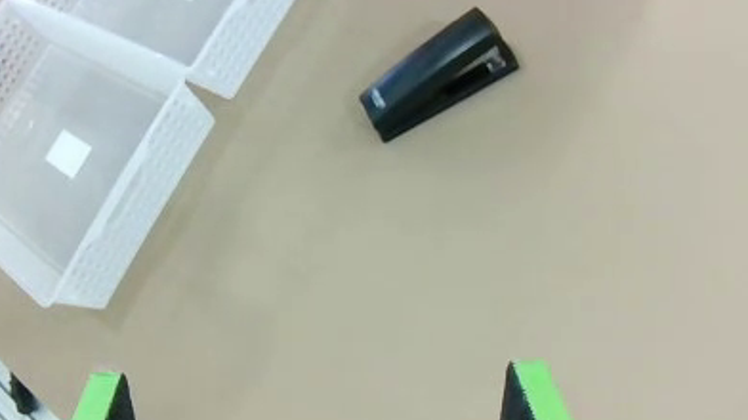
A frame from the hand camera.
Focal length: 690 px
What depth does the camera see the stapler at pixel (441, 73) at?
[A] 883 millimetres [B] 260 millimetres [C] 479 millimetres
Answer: C
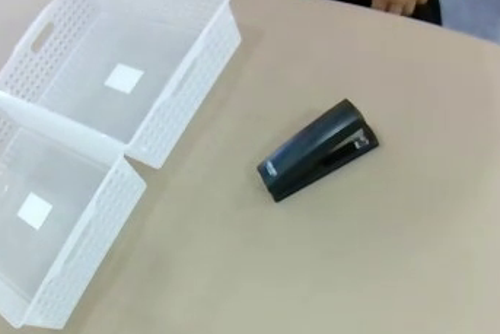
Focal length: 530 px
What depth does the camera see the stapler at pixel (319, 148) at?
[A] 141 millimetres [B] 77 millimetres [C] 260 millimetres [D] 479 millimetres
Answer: D
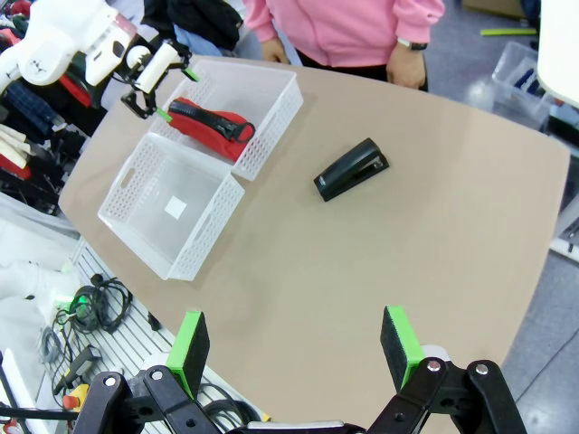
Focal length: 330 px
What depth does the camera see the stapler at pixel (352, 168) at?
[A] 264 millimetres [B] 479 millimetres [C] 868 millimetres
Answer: B
